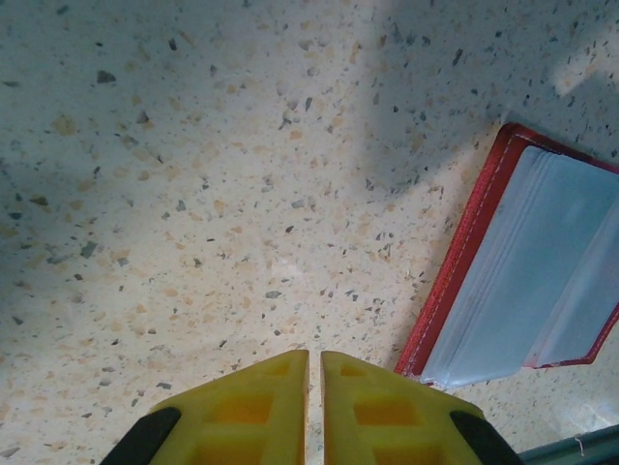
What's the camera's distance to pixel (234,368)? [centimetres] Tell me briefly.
Around 11 cm.
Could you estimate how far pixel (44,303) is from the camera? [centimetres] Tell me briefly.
Around 8 cm.
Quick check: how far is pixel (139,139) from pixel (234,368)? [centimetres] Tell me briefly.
Just about 7 cm.
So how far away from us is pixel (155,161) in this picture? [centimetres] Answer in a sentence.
The depth is 8 cm.
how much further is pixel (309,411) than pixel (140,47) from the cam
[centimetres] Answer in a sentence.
It's 7 cm deeper.
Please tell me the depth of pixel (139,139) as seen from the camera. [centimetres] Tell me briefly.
Looks like 8 cm.
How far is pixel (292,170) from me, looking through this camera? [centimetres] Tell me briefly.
9 cm, roughly.
